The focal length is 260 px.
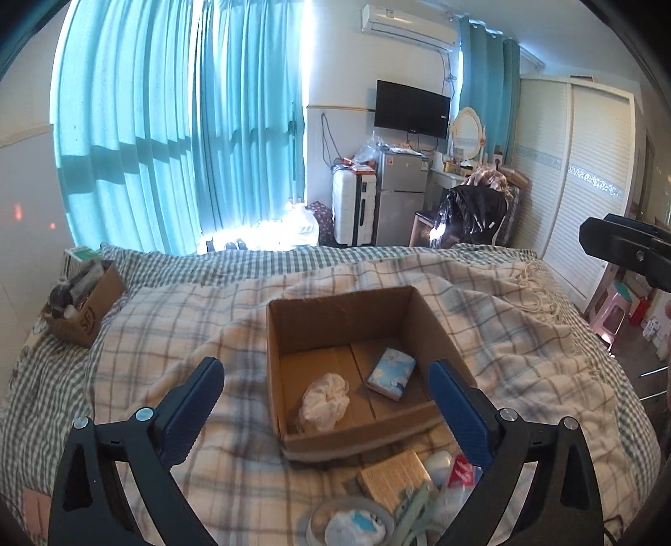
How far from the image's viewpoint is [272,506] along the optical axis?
0.18 metres

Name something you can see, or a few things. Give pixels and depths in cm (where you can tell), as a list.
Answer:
- tan packet (394, 475): 22.7 cm
- tape roll (350, 521)
- smaller filled cardboard box (86, 311)
- open cardboard box (310, 319): 36.0 cm
- blue floral tissue pack (391, 373): 34.1 cm

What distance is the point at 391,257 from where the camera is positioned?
565mm

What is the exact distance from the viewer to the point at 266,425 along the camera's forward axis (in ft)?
0.91

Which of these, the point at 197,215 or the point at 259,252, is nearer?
the point at 259,252

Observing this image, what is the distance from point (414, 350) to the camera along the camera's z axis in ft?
1.22

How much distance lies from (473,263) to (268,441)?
56.3 cm

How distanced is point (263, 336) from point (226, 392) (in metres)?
0.12

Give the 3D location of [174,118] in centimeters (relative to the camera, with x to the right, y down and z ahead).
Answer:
(-98.6, -110.4, 119.7)

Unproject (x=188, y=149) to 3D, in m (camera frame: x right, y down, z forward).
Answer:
(-1.055, -1.066, 1.577)

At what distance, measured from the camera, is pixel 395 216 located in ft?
6.38

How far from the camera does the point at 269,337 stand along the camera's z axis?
0.28 m

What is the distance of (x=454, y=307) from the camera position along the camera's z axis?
44.3 centimetres

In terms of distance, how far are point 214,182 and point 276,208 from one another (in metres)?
0.62

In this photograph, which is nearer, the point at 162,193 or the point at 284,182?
the point at 162,193

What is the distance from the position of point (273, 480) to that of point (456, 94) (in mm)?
2772

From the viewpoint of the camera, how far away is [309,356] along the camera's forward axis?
0.39 metres
